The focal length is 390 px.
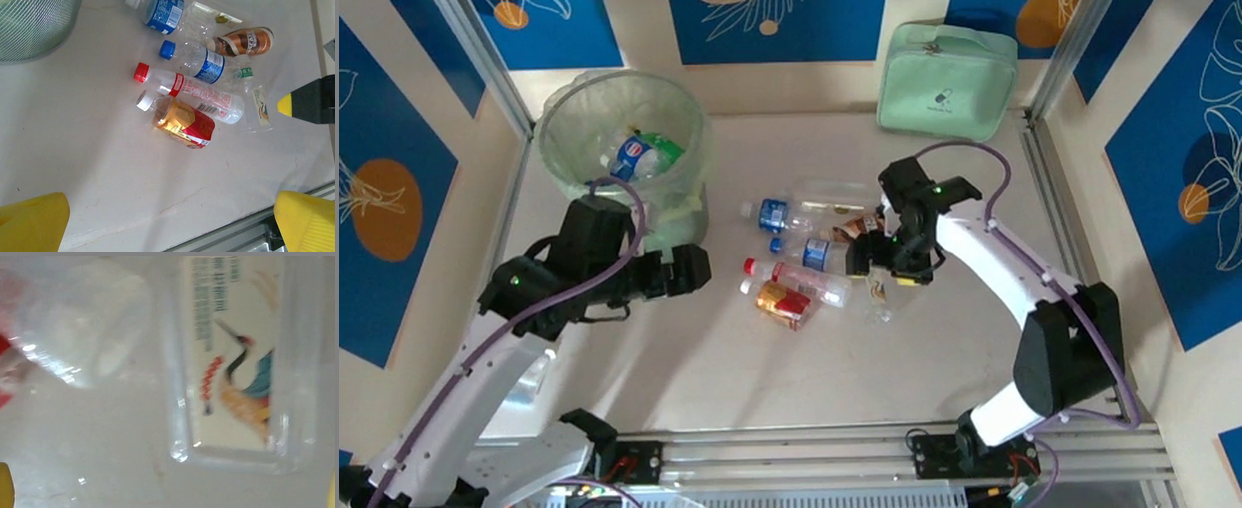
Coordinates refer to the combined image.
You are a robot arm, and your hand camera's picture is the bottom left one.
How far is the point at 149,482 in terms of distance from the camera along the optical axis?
0.823 ft

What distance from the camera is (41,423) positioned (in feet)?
0.832

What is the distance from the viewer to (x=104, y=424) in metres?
0.239

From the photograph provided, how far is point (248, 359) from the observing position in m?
0.131

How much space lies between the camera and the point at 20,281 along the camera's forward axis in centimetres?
14.4

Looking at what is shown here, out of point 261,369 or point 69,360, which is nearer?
point 261,369

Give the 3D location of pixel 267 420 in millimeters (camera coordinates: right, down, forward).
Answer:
(36, 13, 138)

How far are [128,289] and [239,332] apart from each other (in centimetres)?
4.6

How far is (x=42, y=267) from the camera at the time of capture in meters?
0.144

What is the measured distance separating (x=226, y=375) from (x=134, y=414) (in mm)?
104

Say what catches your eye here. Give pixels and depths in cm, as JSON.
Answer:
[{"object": "crane label", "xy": [239, 340], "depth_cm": 12.8}]

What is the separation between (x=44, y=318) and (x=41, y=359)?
0.021 metres

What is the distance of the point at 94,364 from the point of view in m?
0.151

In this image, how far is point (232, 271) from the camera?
11.9cm

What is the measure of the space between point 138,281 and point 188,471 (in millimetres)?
131

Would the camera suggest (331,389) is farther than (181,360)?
Yes

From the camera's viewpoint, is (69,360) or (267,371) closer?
(267,371)

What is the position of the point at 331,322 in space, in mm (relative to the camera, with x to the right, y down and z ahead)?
(75, -28, 174)
